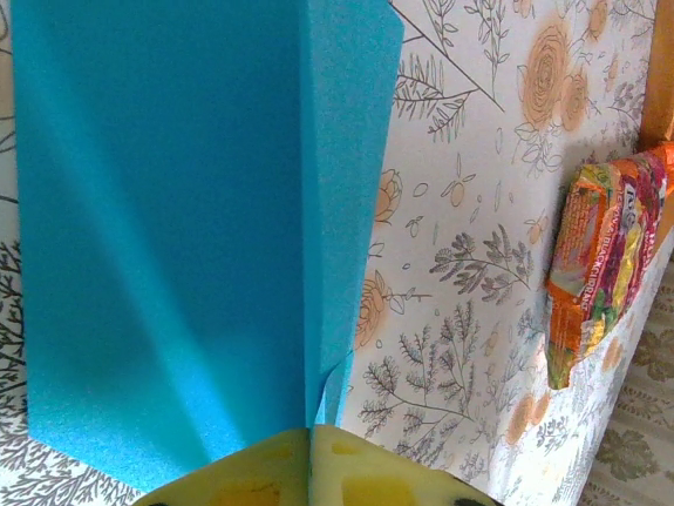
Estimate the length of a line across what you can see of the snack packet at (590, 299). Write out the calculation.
Actual size ≈ 14.3 cm
Endpoints: (566, 386), (630, 156)
Apparent size = √((630 − 566)² + (386 − 156)²) = 239 px
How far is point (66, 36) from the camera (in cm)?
7.6
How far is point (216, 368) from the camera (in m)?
0.114
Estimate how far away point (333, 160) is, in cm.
12.3
